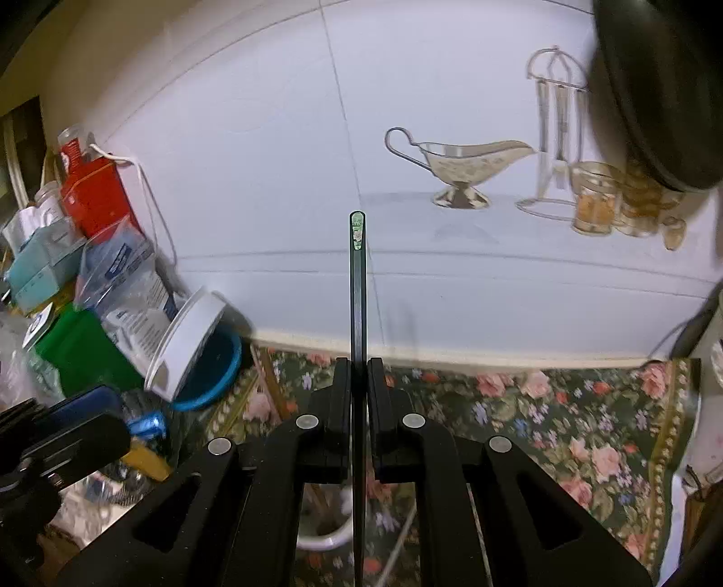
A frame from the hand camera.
[request] Estimate the camera's range to the spot at pixel x=480, y=358. I need it in m. Just the number.
[reply] 0.353
[request] Compute the depth of the spot at pixel x=343, y=316 in camera coordinates. I need it in m. Just the number.
[reply] 0.386
[request] Please tell me the depth of the dark green utensil handle seen at x=356, y=280 as seen from the camera. I need it in m. Just the number.
[reply] 0.131
[request] Need depth of the spot at pixel x=363, y=131 from the camera. I need it in m. Just the number.
[reply] 0.220
